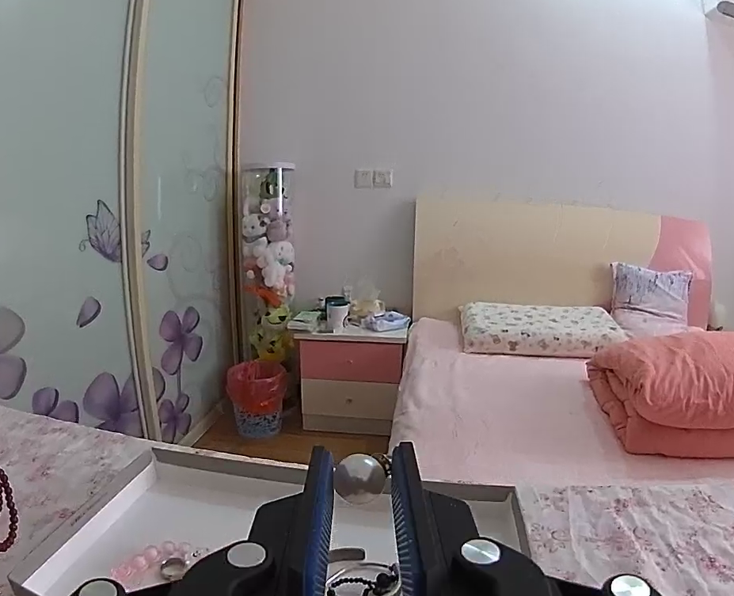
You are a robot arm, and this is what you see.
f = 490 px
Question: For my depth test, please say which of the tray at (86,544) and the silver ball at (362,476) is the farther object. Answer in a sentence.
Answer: Given the tray at (86,544) and the silver ball at (362,476), the farther one from the lens is the tray.

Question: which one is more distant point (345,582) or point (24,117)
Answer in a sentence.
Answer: Depth comparison of point (345,582) and point (24,117): the farther is point (24,117).

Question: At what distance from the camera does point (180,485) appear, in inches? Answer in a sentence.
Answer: From the viewpoint of this photo, point (180,485) is 15.6 inches away.

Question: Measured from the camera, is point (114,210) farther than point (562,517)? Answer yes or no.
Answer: Yes

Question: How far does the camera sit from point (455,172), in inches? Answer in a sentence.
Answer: The distance between the lens and point (455,172) is 86.1 inches.

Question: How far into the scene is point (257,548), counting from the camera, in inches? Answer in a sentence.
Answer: The distance from the camera to point (257,548) is 2.8 inches.

